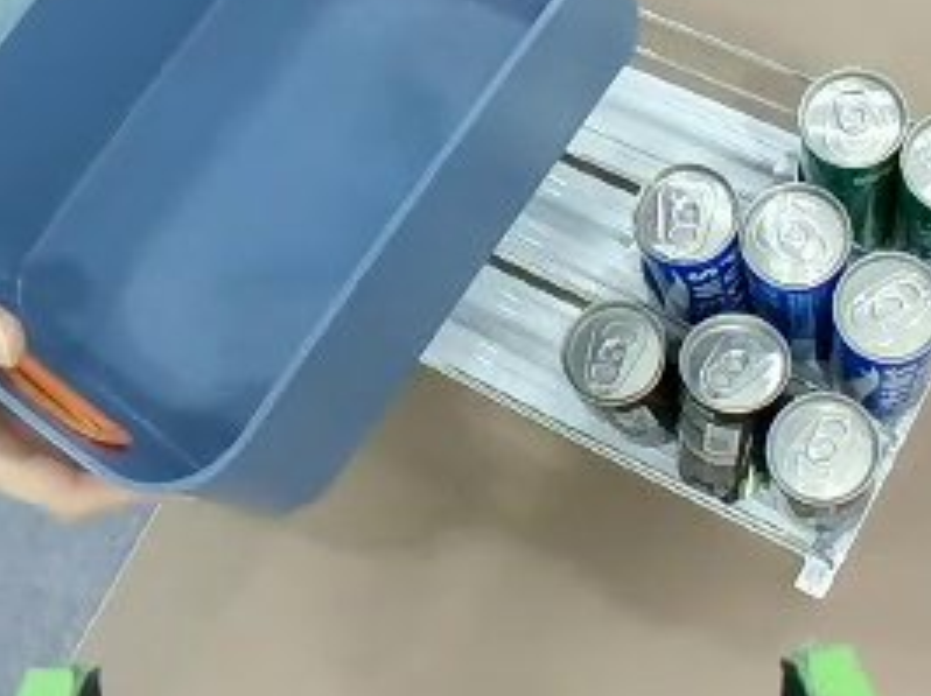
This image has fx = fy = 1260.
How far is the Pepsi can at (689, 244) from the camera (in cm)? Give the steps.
Physical size ≈ 4.4 cm
Endpoints: (643, 249), (737, 239)
Apparent size = √((737 - 643)² + (249 - 239)²) = 95 px
Depth = focal length × physical size / apparent size = 1260 × 4.4 / 95 = 58.4 cm
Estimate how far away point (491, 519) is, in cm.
70.9
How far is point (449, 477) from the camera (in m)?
0.723
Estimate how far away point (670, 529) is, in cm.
67.8
